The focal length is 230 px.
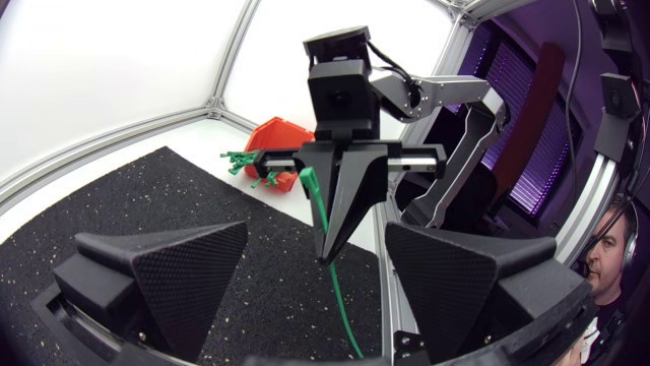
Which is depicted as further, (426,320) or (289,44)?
(289,44)

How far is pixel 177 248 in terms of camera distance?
60 millimetres

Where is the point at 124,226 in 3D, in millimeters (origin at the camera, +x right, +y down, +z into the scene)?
(-303, 96, 263)

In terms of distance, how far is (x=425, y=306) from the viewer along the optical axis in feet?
0.231

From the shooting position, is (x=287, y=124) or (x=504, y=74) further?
(x=504, y=74)

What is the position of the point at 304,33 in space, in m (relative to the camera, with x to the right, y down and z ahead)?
(-0.039, -0.461, 0.705)

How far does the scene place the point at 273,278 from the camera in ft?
1.089

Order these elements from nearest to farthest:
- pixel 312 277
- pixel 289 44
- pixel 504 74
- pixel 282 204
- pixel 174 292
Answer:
pixel 174 292 → pixel 312 277 → pixel 282 204 → pixel 289 44 → pixel 504 74

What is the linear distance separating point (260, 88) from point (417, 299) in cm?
83.7

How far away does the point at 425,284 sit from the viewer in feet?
0.240

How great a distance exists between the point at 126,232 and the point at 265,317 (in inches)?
9.80

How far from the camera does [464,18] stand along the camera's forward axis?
0.540 metres

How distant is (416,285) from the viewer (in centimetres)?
7.9

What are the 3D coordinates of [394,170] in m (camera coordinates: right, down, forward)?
(0.063, 0.003, 0.175)

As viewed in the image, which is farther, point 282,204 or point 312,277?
point 282,204

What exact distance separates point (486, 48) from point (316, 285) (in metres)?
2.911

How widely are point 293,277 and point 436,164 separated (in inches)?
11.57

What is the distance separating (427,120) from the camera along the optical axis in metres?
0.696

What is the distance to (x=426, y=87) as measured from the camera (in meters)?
0.259

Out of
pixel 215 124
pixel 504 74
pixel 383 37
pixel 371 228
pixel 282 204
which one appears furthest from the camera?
pixel 504 74

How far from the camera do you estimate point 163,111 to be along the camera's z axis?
588mm

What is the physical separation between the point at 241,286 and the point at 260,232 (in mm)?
132

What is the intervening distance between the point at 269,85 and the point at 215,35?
27.6cm
